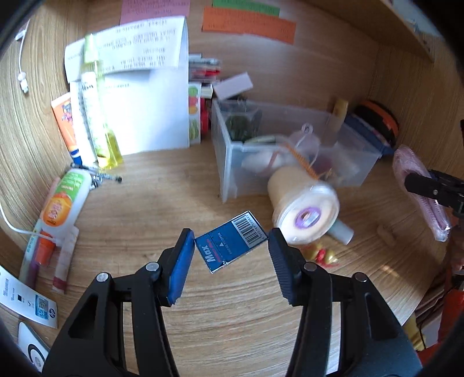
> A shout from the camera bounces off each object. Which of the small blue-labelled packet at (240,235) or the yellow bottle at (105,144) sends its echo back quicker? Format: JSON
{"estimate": "the small blue-labelled packet"}
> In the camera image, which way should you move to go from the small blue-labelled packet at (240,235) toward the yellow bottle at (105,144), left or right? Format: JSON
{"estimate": "left"}
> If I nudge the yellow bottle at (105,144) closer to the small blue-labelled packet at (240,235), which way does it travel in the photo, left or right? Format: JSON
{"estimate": "right"}
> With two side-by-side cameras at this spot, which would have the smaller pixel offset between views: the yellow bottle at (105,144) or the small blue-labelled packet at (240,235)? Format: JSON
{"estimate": "the yellow bottle"}
